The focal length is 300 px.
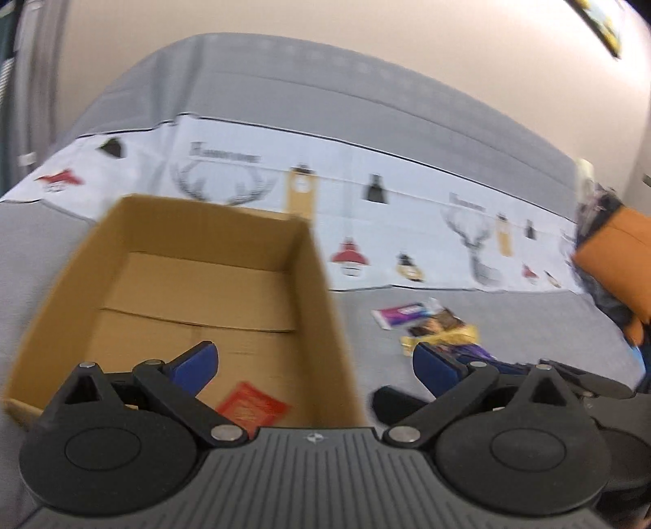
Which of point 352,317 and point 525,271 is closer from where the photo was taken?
point 352,317

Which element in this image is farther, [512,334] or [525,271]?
[525,271]

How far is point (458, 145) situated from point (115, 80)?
2.925ft

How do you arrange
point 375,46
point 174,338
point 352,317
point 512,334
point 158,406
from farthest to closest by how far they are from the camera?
point 375,46
point 512,334
point 352,317
point 174,338
point 158,406

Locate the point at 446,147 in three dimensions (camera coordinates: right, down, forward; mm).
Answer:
(339, -329, 698)

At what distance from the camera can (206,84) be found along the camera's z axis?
1.668 ft

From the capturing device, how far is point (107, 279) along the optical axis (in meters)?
0.34

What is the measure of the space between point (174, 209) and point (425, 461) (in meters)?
0.44

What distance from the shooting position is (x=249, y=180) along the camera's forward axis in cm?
54.1

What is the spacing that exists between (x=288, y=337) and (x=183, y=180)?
1.115 feet

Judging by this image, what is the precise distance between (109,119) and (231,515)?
0.72 m

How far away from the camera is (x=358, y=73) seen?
607 millimetres

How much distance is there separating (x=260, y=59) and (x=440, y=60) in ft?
1.81

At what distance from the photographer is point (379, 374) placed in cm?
40.3

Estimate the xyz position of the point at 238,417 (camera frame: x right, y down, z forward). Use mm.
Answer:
(-83, 152, 281)

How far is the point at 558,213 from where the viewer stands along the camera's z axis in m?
0.86

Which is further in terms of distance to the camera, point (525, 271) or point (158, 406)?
point (525, 271)

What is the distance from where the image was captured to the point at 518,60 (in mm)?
686

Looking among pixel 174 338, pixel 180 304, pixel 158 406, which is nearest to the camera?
pixel 158 406

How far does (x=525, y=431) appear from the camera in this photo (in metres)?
0.05

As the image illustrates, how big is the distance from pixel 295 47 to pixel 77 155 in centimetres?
52.4

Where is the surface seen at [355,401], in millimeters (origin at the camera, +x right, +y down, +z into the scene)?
(29, 102, 219)

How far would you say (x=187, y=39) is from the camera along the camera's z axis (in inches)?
19.71
